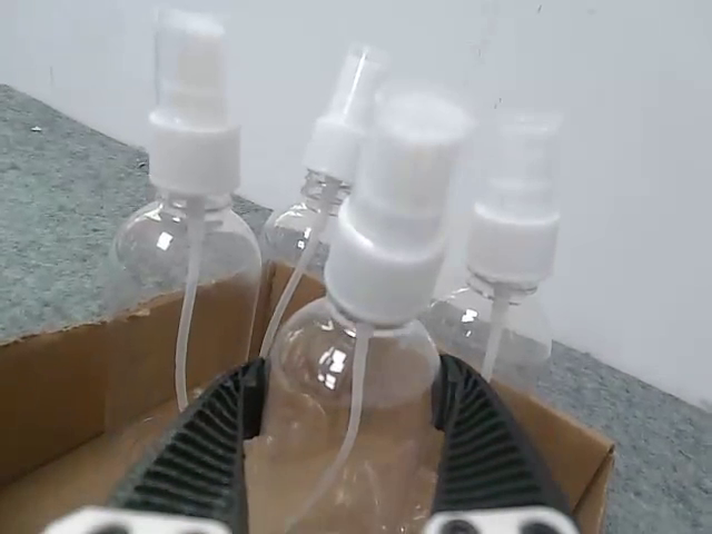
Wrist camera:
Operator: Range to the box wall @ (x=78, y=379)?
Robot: 0.166 m
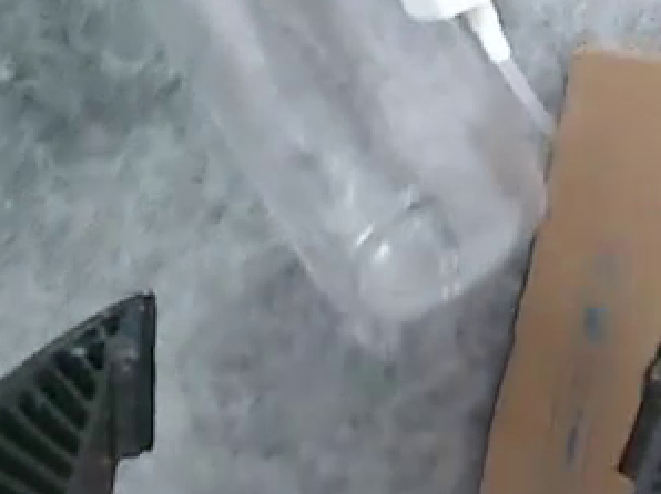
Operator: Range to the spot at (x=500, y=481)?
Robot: 0.210 m
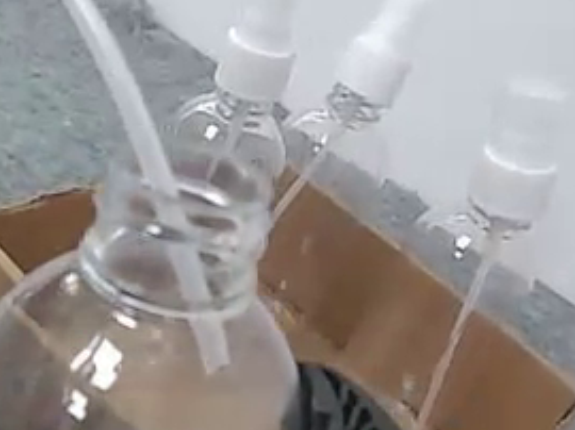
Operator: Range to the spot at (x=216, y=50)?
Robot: 0.593 m
